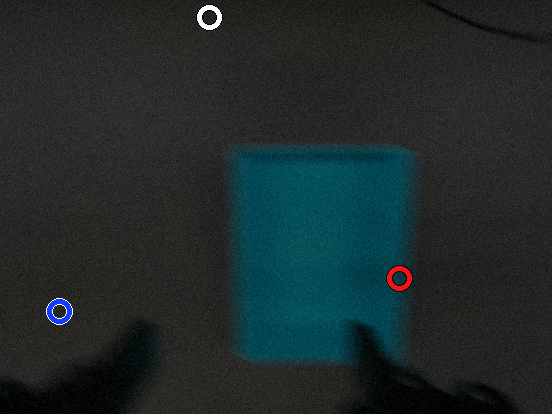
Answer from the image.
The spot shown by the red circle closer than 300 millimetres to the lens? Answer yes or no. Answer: no
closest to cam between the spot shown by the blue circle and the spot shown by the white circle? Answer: the spot shown by the white circle
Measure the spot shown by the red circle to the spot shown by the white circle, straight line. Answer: 495 millimetres
